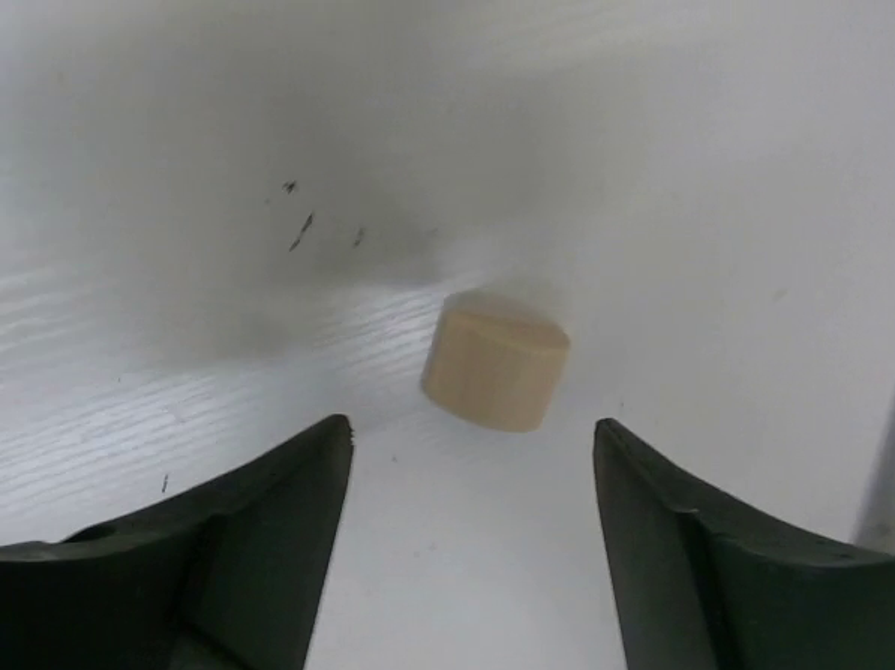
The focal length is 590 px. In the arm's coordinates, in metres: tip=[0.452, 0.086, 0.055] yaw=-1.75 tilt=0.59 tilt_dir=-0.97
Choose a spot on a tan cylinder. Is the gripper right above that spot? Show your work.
Tan cylinder: at (498, 358)
Spot straight below the gripper: (418, 363)
Error right in the picture ~ 0.023 m
Error up in the picture ~ 0.001 m
Picture right, in the arm's axes = (cos(yaw), sin(yaw)) = (cos(-1.75), sin(-1.75)) = (-0.178, -0.984)
Picture up, in the arm's axes = (-sin(yaw), cos(yaw)) = (0.984, -0.178)
Move = error right * picture right + error up * picture up = 0.023 * (-0.178, -0.984) + 0.001 * (0.984, -0.178) = (-0.003, -0.023) m
New position = tip + move = (0.452, 0.086) + (-0.003, -0.023) = (0.449, 0.063) m
Distance to move = sqrt((-0.003)**2 + (-0.023)**2) = 0.023 m
Lined up (within 0.02 m)? 0.023 >= 0.02, so no
